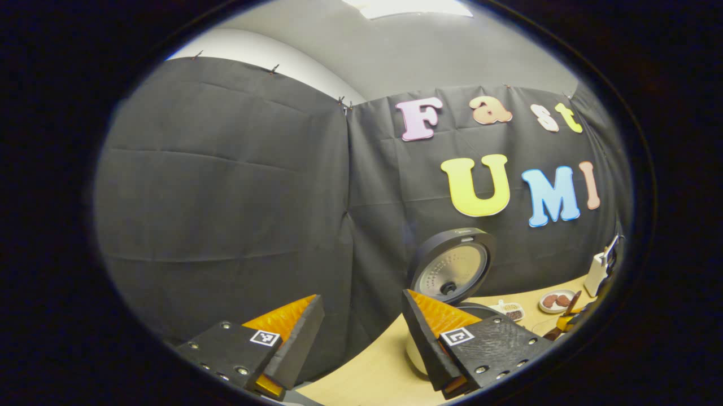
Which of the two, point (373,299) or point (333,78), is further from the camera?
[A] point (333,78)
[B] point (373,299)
A

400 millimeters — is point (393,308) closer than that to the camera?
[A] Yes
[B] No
B

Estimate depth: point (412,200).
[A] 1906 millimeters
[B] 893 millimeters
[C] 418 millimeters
B

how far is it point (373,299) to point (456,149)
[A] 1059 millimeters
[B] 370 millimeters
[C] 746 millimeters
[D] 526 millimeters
A

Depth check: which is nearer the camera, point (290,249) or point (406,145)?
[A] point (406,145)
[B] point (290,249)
B

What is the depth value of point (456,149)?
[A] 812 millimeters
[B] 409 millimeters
A

